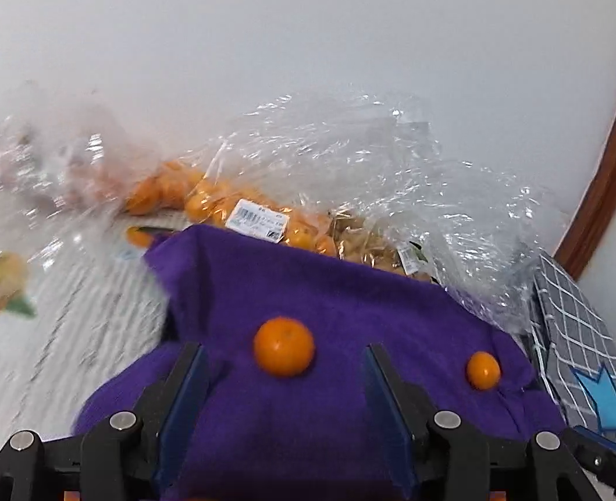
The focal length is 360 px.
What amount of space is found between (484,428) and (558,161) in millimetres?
534

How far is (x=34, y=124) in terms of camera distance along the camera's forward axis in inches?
9.68

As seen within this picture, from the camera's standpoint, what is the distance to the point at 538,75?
17.56 inches

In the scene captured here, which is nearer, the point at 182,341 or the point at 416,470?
the point at 416,470

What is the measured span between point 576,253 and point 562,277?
211 millimetres

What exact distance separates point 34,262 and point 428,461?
29.2cm

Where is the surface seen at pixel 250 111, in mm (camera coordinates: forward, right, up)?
(376, -63, 156)

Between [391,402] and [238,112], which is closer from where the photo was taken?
[391,402]

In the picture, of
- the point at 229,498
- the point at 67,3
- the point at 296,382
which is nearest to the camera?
the point at 229,498

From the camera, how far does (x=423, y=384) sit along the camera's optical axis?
27.3cm

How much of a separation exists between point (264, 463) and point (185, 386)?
0.113 meters

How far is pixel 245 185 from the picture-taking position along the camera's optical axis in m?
0.385

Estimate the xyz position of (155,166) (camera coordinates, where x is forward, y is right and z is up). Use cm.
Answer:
(33.6, -15.5, 8.7)

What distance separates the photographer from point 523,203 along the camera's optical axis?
312 millimetres

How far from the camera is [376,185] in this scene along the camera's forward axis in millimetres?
423

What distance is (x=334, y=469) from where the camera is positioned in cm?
18.1

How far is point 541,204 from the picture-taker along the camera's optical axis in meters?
0.307

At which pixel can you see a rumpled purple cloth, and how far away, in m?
(337, 415), 0.218 m
